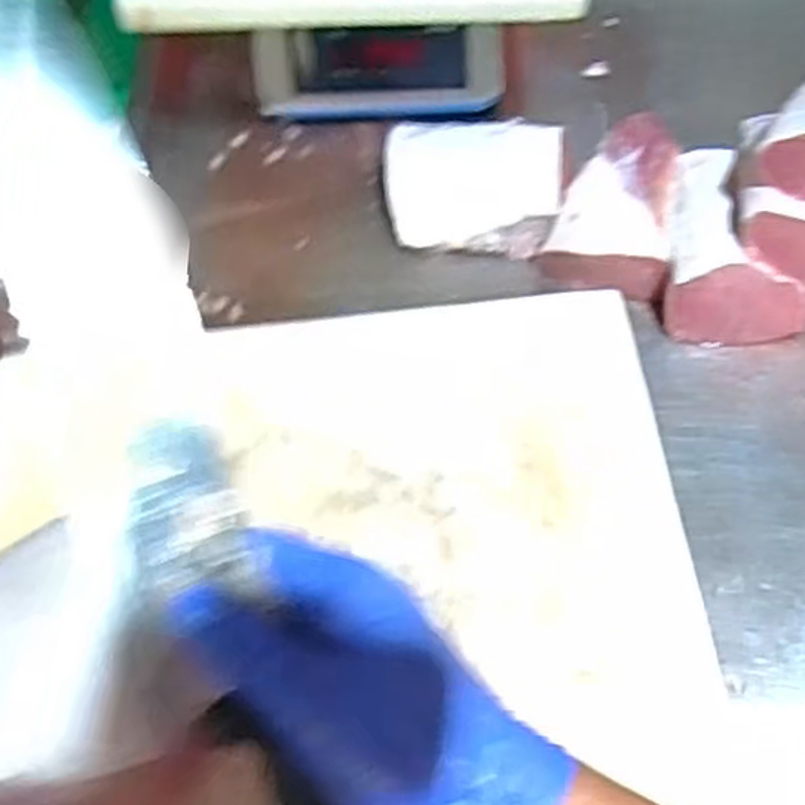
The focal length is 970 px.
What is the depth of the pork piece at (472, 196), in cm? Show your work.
Edge pixels: (382, 187), (562, 187)
True size ≈ 15.9 cm
Size in the image = 562 - 382 = 180 px
Depth = focal length × true size / size in the image = 970 × 15.9 / 180 = 85.7 cm
